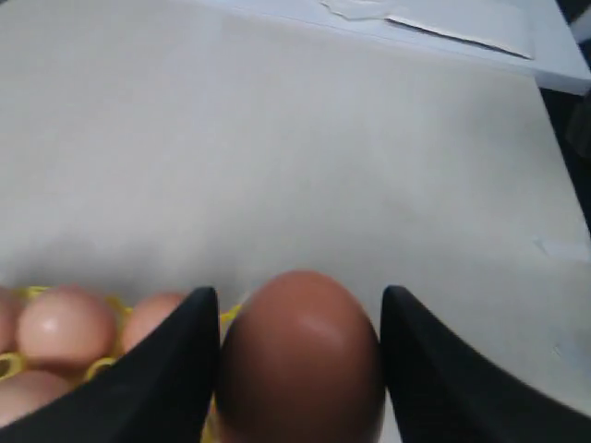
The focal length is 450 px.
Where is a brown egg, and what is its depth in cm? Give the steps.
Location: (300, 380)
Edge pixels: (221, 356), (379, 356)
Span in the image = 379 - 221 = 158 px
Real span ≈ 3.8 cm
Distance from the camera = focal length · real span / span in the image = 450 · 3.8 / 158 = 10.8 cm
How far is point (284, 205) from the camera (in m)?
0.39
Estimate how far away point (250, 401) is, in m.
0.10
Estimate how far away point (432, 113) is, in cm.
52.5
